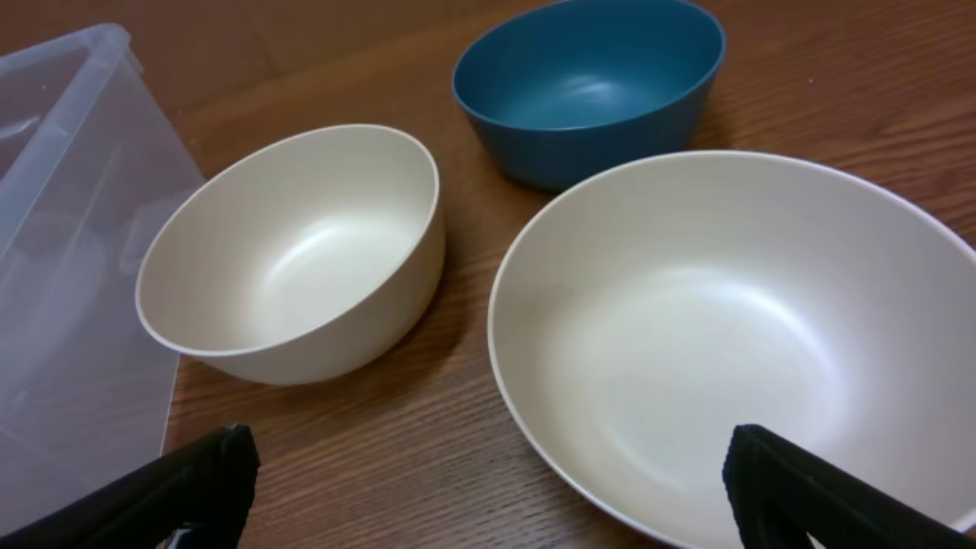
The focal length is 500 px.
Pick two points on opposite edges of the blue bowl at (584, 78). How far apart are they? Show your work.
Actual span ≈ 15.5 cm
Edges: (474, 126), (722, 38)
Span in pixels = √((722 − 474)² + (126 − 38)²) = 263 px
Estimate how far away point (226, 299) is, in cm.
29.9
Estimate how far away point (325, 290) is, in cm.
31.3
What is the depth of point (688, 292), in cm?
25.3
